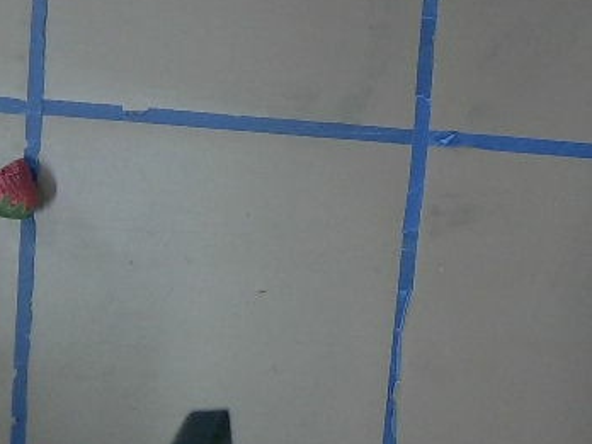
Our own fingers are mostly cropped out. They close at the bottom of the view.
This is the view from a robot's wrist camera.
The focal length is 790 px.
Query: Would a 50 cm advance of the TCP along its approach vector fall short of the strawberry at (9, 193)?
Result: No.
Query: Quick one: is the strawberry at (9, 193) leftward of the tool tip?
Result: Yes.
